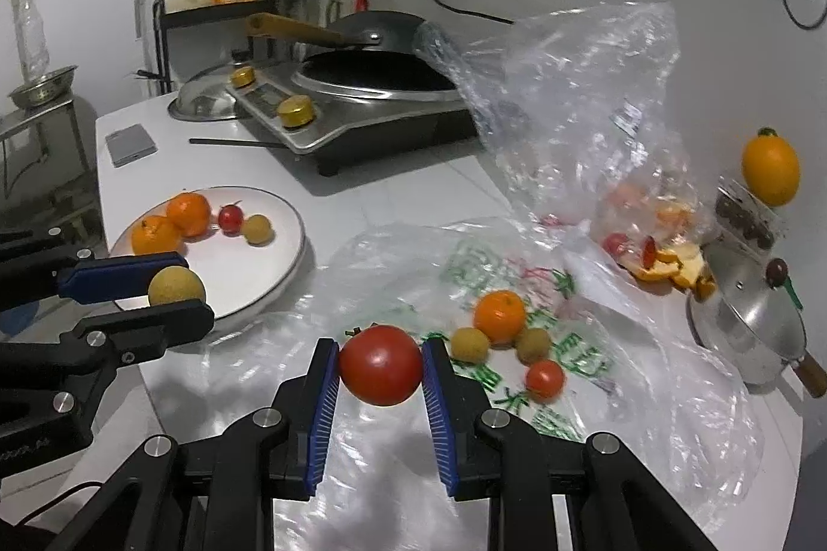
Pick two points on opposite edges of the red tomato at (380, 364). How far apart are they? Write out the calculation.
True size ~ 2.7 cm
Opposite edges: (364, 329), (399, 404)
Apparent size = sqrt((399 - 364)**2 + (404 - 329)**2) = 83 px
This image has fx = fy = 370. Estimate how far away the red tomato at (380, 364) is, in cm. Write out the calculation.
Depth = focal length * true size / apparent size = 370 * 2.7 / 83 = 12.0 cm
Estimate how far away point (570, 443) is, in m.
0.07
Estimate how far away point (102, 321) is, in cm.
9.9
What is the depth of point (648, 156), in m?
0.29
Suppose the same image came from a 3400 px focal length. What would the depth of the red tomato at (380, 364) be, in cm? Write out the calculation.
Depth = focal length * true size / apparent size = 3400 * 2.7 / 83 = 110.6 cm
